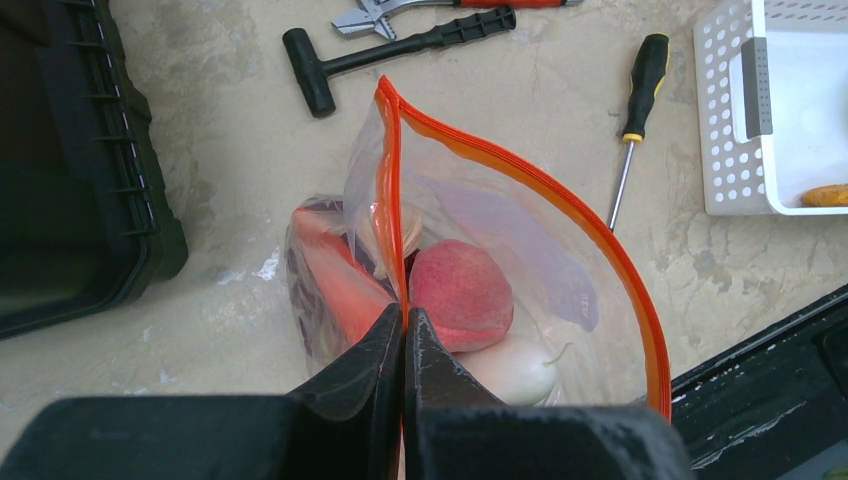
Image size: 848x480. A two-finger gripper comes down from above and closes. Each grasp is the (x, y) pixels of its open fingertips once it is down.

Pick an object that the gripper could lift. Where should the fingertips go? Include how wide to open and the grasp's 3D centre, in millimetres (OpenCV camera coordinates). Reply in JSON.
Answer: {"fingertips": [[615, 101], [654, 111]], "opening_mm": 41, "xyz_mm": [197, -130, 410]}

